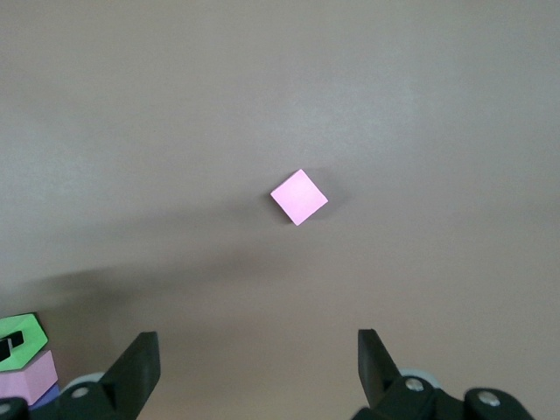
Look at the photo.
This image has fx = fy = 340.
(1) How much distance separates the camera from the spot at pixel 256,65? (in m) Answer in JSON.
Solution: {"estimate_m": 0.529}
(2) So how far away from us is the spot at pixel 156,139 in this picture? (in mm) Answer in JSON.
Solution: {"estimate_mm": 547}
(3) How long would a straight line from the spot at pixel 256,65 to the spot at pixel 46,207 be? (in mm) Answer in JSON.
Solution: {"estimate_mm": 421}
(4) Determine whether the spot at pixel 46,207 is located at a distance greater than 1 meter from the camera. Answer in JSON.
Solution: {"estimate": false}
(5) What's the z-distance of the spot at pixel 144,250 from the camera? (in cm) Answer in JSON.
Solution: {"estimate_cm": 57.3}
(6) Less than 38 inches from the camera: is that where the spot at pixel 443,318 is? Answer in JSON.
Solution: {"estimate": true}
